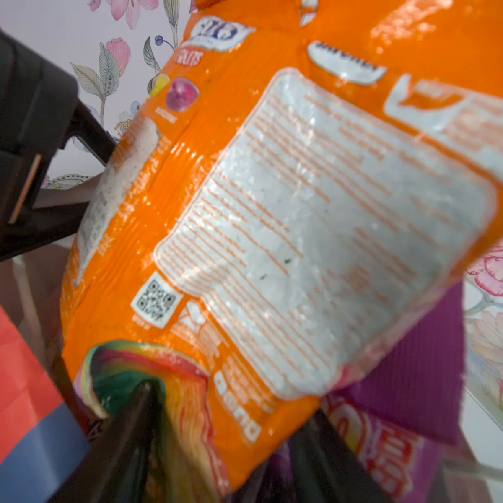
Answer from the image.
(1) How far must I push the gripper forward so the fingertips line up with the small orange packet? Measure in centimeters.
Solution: 0.6 cm
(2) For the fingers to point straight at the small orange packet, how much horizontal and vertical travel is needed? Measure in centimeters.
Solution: 2.9 cm to the right, 7.8 cm up
